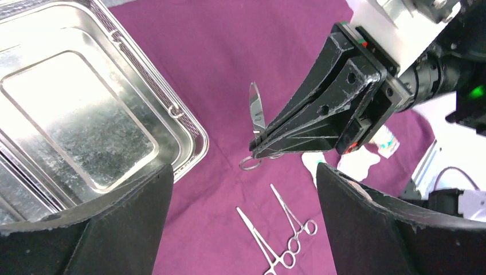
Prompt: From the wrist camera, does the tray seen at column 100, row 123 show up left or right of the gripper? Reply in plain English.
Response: Relative to my fingers, the tray seen at column 100, row 123 is on my left.

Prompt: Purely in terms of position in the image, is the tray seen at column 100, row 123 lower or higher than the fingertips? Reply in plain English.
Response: In the image, the tray seen at column 100, row 123 appears higher than the fingertips.

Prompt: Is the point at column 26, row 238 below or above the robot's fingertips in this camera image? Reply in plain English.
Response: The point at column 26, row 238 appears below the robot's fingertips in the camera image.

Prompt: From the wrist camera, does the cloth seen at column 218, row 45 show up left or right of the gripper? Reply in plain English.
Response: Relative to my fingers, the cloth seen at column 218, row 45 is on my left.

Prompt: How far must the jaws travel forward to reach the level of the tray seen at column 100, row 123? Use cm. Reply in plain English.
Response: Along where the gripper points, the separation between its tips and the tray seen at column 100, row 123 is 13.5 centimeters.

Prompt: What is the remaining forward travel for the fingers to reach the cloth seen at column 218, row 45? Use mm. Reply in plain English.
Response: Only counting the approach direction, the cloth seen at column 218, row 45 is forward of the fingertip plane by 316 millimeters.

